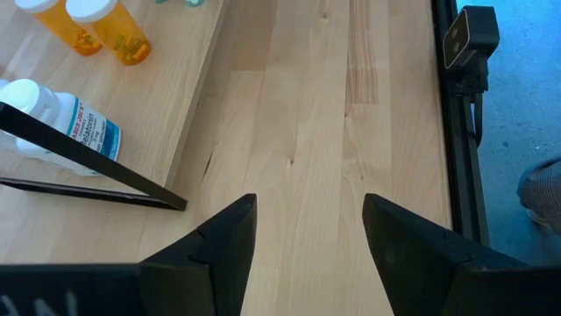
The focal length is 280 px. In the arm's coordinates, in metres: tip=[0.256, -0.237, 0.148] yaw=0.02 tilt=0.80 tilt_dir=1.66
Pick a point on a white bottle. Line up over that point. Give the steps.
White bottle: pixel (55, 108)
Where the gripper would land: (308, 260)
Error right in the image ≈ -0.178 m
Error up in the image ≈ 0.092 m
Image right, in the arm's axes = (cos(yaw), sin(yaw)) = (cos(0.02), sin(0.02)) = (1.000, 0.020)
Image up, in the arm's axes = (-sin(yaw), cos(yaw)) = (-0.020, 1.000)
Move = error right × image right + error up × image up = -0.178 × (1.000, 0.020) + 0.092 × (-0.020, 1.000) = (-0.180, 0.088) m
New position = tip + move = (0.256, -0.237) + (-0.180, 0.088) = (0.076, -0.149) m
Length of the move = √((-0.180)² + 0.088²) = 0.200 m
Already lined up (within 0.02 m)? 0.200 ≥ 0.02, so no
